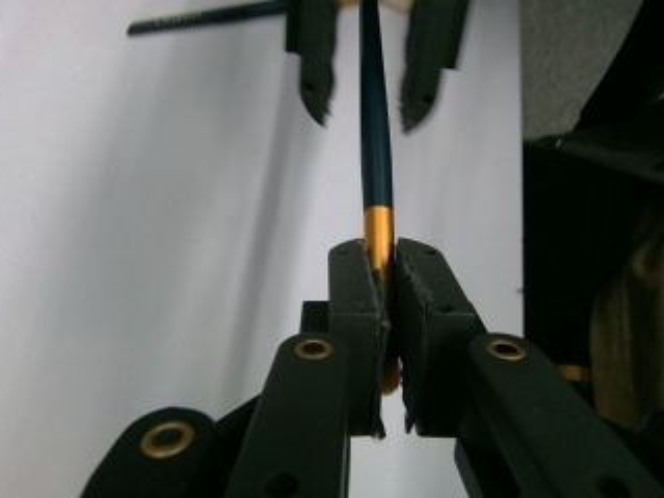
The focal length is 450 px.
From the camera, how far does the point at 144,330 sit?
19.0 cm

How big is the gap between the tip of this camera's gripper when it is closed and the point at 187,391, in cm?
11.2

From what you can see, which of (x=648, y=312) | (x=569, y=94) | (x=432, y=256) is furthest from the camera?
(x=569, y=94)

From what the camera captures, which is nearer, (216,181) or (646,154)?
(216,181)

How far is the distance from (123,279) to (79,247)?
0.024 metres

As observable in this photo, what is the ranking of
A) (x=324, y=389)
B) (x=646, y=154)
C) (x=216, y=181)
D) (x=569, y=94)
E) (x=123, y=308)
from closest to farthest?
(x=324, y=389) → (x=123, y=308) → (x=216, y=181) → (x=646, y=154) → (x=569, y=94)

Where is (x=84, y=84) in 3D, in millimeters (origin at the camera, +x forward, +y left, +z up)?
(222, 121, 81)

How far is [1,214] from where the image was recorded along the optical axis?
0.199 meters

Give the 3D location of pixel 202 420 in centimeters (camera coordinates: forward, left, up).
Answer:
(6.0, 1.7, -2.3)

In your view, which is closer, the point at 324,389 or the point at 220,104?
the point at 324,389

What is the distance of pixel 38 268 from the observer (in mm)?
194

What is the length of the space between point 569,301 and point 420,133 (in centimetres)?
16.8

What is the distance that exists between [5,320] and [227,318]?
3.52 inches

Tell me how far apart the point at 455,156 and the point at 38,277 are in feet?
0.657

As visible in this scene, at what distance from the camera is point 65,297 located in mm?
191

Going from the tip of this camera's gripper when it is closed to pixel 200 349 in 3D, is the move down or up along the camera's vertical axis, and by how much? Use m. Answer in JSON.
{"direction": "down", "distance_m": 0.035}

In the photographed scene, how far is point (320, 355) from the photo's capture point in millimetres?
71

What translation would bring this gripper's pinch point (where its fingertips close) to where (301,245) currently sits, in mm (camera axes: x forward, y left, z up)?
(94, 26, 9)

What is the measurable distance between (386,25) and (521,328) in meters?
0.178

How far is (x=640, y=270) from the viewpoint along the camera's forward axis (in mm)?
280

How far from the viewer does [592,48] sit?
3.946 ft

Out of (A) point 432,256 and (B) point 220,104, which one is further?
(B) point 220,104

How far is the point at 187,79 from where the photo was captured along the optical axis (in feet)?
0.748

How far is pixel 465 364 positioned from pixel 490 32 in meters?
0.244

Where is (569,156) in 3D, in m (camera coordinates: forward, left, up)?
(0.359, -0.193, 0.075)

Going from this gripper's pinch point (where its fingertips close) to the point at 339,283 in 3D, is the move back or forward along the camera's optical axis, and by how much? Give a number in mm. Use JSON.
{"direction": "back", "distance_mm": 23}

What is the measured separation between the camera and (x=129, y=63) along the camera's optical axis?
228 mm
